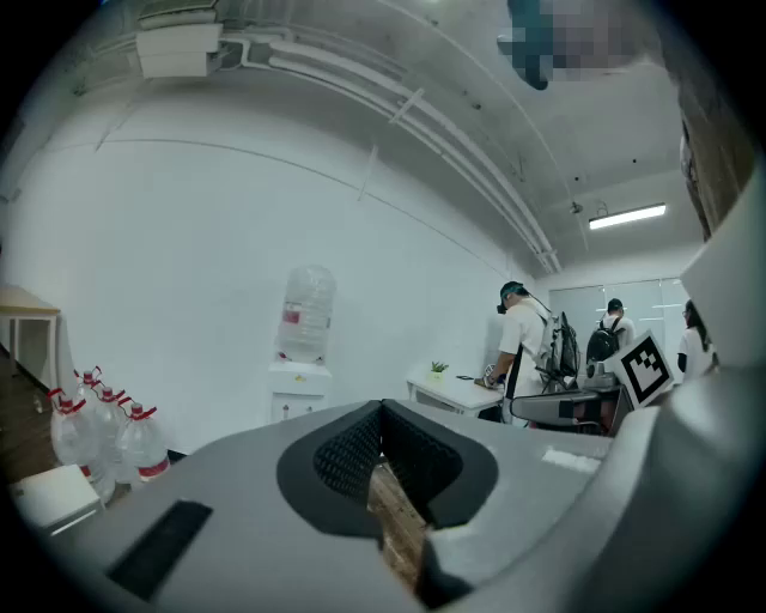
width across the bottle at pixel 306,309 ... 24.1 cm
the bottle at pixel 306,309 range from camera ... 83.5 cm
